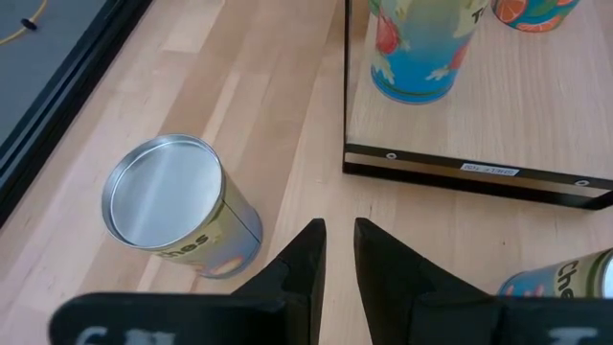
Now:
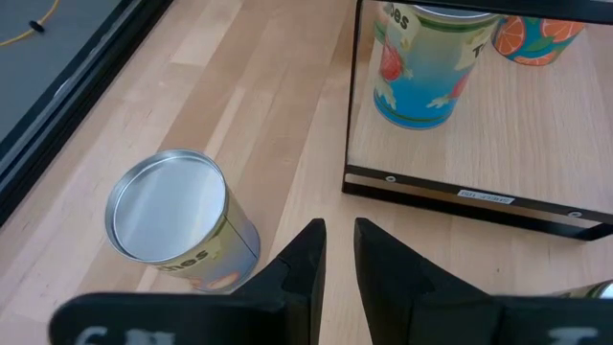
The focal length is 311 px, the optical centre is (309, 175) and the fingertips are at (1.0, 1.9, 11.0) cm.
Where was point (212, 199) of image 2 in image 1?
[208, 183]
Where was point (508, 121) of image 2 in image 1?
[510, 90]
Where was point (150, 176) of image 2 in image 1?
[147, 163]
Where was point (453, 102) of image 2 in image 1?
[453, 73]
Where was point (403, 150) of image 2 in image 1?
[403, 126]
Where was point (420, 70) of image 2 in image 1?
[417, 40]
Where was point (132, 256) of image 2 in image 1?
[131, 243]
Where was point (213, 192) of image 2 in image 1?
[209, 175]
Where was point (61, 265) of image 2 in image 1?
[66, 259]
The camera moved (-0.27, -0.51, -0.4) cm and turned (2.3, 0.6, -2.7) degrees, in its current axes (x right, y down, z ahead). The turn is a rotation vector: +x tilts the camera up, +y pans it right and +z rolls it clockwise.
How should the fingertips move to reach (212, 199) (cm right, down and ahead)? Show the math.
Same point in image 1: (208, 183)
Lens distortion: small
Corrected for the turn = (208, 183) rotated by (-2.3, -0.6, 2.7) degrees = (204, 191)
Shift in x = 204 - 212 = -8 px, too small to triangulate
Depth ≈ 17.1 cm
Right of the camera = (x - centre x) * depth / focal length = (212 - 309) * 17.1 / 311 = -5.3 cm
Down from the camera = (y - centre y) * depth / focal length = (199 - 175) * 17.1 / 311 = 1.3 cm
From the fingertips = (right, down, depth) - fingertips = (-5.3, 1.3, 17.1) - (1.0, 1.9, 11.0) = (-6.3, -0.6, 6.1) cm
Would closing now pinch that exact spot? no
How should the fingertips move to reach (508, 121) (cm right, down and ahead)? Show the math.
Same point in image 1: (510, 90)
Lens distortion: small
Corrected for the turn = (510, 90) rotated by (-2.3, -0.6, 2.7) degrees = (507, 113)
Shift in y = 113 - 121 = -8 px, too small to triangulate
Depth ≈ 25.0 cm
Right of the camera ≈ 16.2 cm
Down from the camera ≈ -4.4 cm
From the fingertips = (right, down, depth) - fingertips = (16.2, -4.4, 25.0) - (1.0, 1.9, 11.0) = (15.2, -6.3, 14.0) cm
Would closing now pinch that exact spot? no
